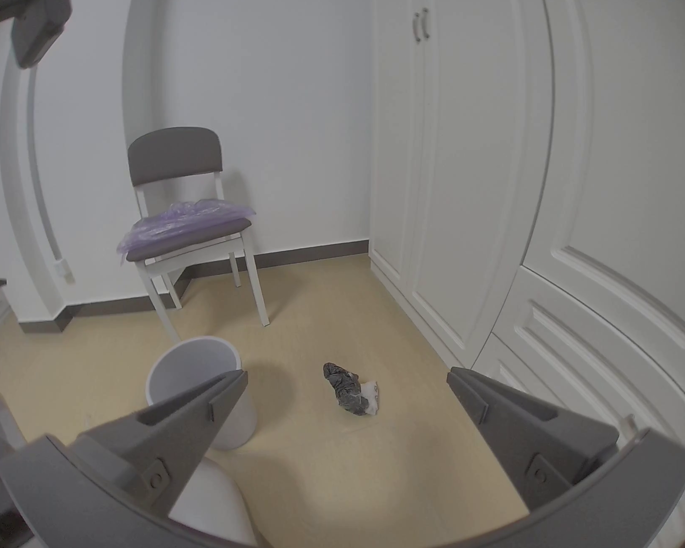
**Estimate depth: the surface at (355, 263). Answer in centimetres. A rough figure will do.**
~132 cm

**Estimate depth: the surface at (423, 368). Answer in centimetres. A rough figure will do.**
~68 cm

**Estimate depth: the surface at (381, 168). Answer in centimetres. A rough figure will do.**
~87 cm

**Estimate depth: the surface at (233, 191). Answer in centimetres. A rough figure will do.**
~102 cm

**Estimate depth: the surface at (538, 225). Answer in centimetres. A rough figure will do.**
~31 cm

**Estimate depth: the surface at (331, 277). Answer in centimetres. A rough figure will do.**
~119 cm

